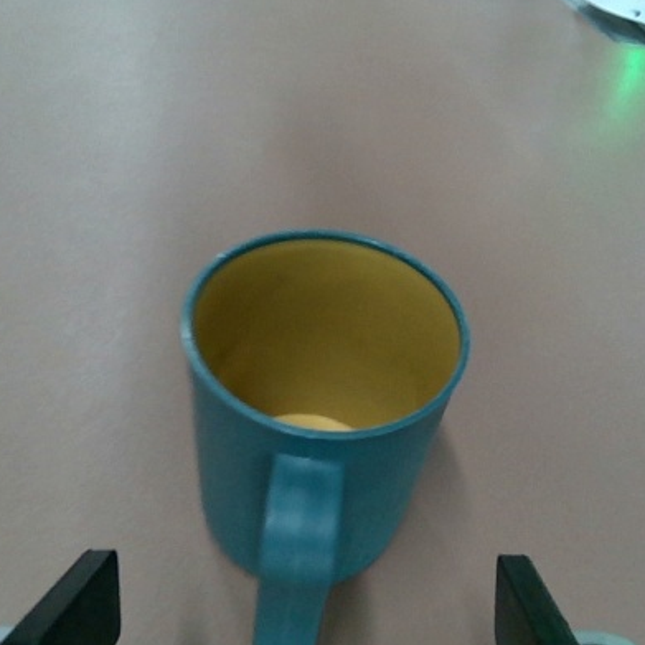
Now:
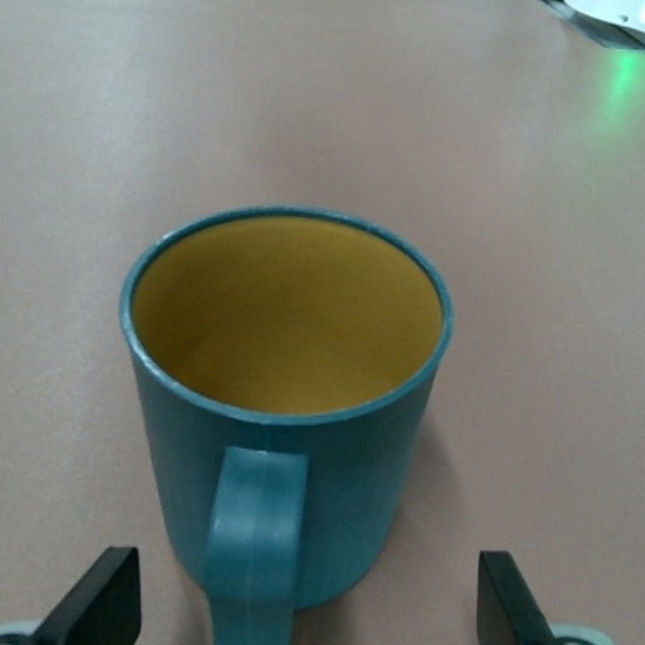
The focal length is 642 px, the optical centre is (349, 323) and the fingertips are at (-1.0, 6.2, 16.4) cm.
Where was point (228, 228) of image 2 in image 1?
[271, 249]
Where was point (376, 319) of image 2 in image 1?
[398, 333]
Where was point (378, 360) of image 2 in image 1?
[397, 368]
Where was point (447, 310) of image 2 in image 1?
[465, 336]
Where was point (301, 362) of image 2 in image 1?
[324, 364]
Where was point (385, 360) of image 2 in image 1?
[404, 369]
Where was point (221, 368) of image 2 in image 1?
[255, 369]
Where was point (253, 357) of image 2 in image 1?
[282, 359]
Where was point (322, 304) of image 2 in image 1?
[348, 315]
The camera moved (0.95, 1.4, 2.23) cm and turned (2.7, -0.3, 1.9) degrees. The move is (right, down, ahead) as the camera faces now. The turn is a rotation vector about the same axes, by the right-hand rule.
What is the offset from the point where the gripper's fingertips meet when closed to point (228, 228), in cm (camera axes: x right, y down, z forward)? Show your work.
Same point in image 1: (271, 249)
Lens distortion: small
Without the rotation = (271, 249) rotated by (-2.7, 0.3, -1.9) degrees = (273, 282)
Parallax in y = 282 - 228 = 54 px
Pixels from centre = 282 - 323 = -41 px
Depth = (focal length · move down - pixels from centre · move ahead) / parallax = (642 · 1.4 - (-41) · 2.23) / 54 = (898.8 - (-91.43)) / 54 = 990.23 / 54 = 18.3 cm
Right of the camera = (x - centre x) · depth / focal length = (228 - 349) · 18.3 / 642 = -3.4 cm
Down from the camera = (y - centre y) · depth / focal length = (228 - 323) · 18.3 / 642 = -2.7 cm
Offset = (right, down, depth) - fingertips = (-3.4, -2.7, 18.3) - (-1.0, 6.2, 16.4) = (-2.4, -8.9, 1.9) cm
Is that point where the fingertips would close? no
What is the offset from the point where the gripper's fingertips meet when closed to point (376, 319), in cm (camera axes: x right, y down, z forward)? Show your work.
Same point in image 1: (398, 333)
Lens distortion: small
Without the rotation = (398, 333) rotated by (-2.7, 0.3, -1.9) degrees = (402, 362)
Parallax in y = 362 - 319 = 43 px
Pixels from centre = 362 - 323 = 39 px
Depth = (focal length · move down - pixels from centre · move ahead) / parallax = (642 · 1.4 - 39 · 2.23) / 43 = (898.8 - 86.97) / 43 = 811.83 / 43 = 18.9 cm
Right of the camera = (x - centre x) · depth / focal length = (376 - 349) · 18.9 / 642 = 0.8 cm
Down from the camera = (y - centre y) · depth / focal length = (319 - 323) · 18.9 / 642 = -0.1 cm
Offset = (right, down, depth) - fingertips = (0.8, -0.1, 18.9) - (-1.0, 6.2, 16.4) = (1.8, -6.3, 2.5) cm
Is that point where the fingertips would close? no
